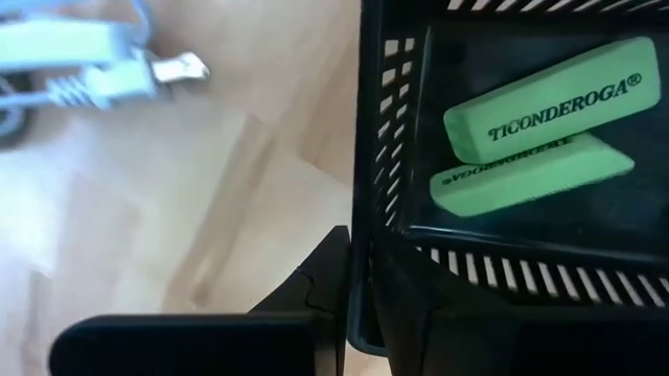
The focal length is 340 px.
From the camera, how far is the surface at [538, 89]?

10.7 centimetres.

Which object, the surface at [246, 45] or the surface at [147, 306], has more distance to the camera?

The surface at [147, 306].

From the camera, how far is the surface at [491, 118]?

11.2 centimetres.

